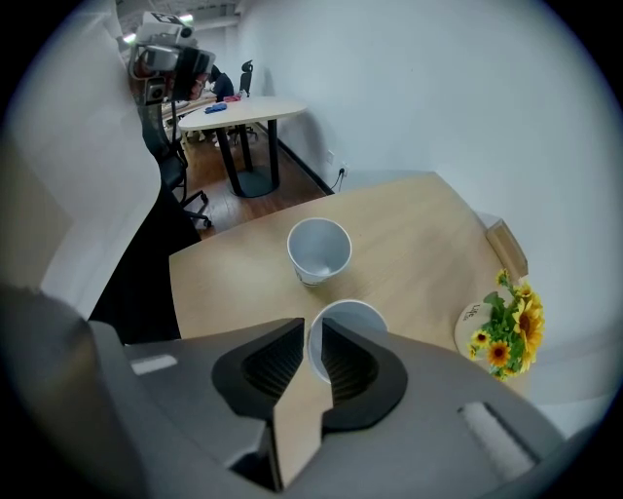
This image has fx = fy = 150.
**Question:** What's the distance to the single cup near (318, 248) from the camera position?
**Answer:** Depth: 21.9 cm.

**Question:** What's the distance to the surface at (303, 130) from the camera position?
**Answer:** Depth: 133.1 cm.

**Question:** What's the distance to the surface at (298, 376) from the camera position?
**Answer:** Depth: 15.9 cm.

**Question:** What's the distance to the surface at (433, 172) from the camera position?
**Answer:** Depth: 53.6 cm.

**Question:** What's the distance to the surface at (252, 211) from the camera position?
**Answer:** Depth: 126.9 cm.

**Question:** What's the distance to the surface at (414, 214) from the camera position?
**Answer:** Depth: 34.3 cm.

